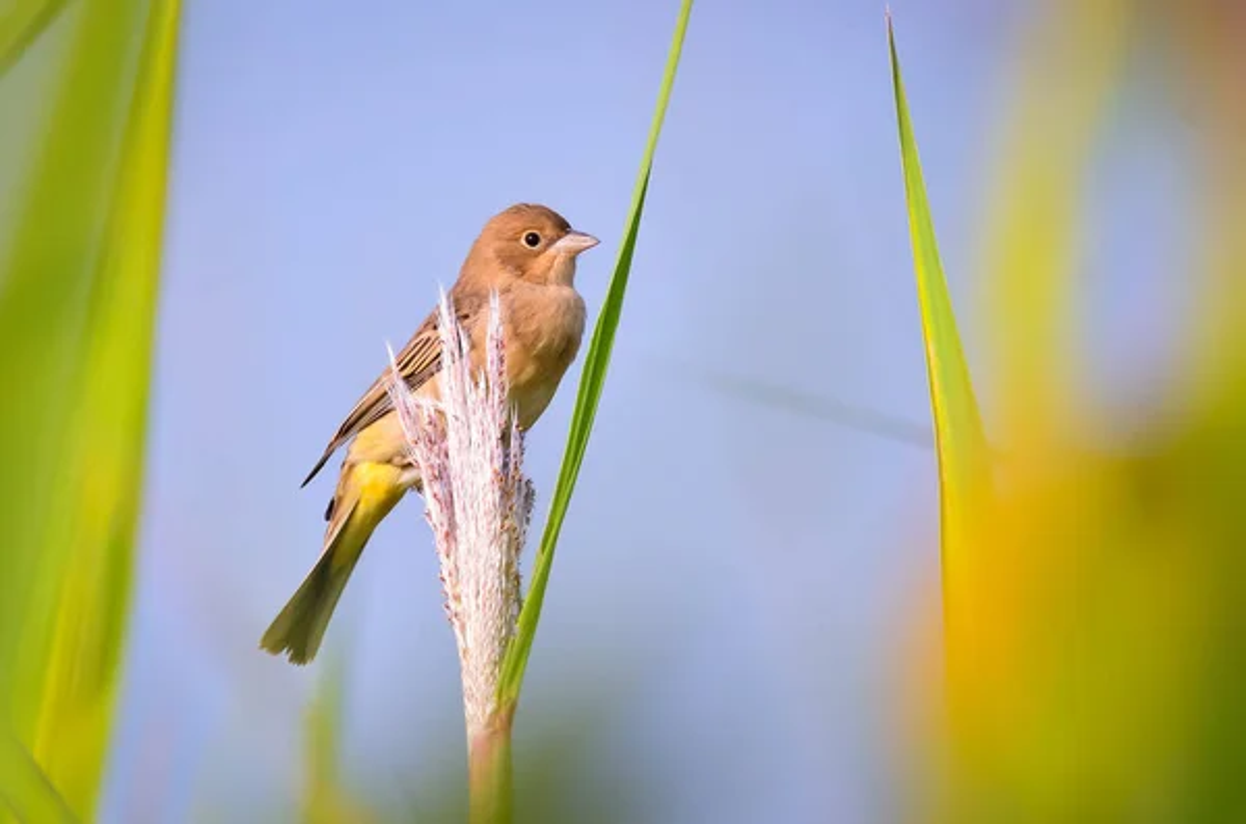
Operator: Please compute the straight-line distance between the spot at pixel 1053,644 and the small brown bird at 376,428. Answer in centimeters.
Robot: 38.9
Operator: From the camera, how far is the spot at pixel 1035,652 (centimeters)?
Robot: 27.5
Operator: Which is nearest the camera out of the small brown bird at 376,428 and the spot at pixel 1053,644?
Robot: spot at pixel 1053,644
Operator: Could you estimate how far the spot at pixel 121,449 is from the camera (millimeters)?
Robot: 332
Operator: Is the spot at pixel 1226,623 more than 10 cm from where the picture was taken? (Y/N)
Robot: Y
